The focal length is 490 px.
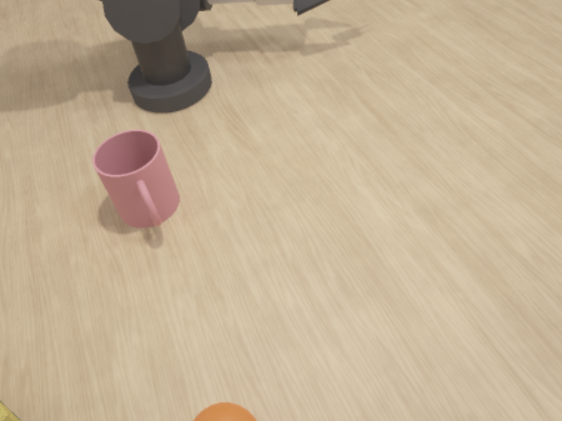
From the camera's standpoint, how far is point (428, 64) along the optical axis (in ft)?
2.61

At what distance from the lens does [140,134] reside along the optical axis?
24.03 inches

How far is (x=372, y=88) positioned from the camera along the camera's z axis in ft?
2.52

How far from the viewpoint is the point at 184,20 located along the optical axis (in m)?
0.77

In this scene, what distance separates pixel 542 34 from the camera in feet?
2.67

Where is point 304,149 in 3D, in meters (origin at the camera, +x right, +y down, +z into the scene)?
(0.031, -0.086, 0.693)

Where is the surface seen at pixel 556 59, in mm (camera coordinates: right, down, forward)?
(414, -228, 768)

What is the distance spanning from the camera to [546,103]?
2.313 feet

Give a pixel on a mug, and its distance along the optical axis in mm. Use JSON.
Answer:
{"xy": [135, 184], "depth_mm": 568}

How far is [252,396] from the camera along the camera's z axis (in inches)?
18.45

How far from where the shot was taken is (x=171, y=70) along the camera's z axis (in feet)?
2.49
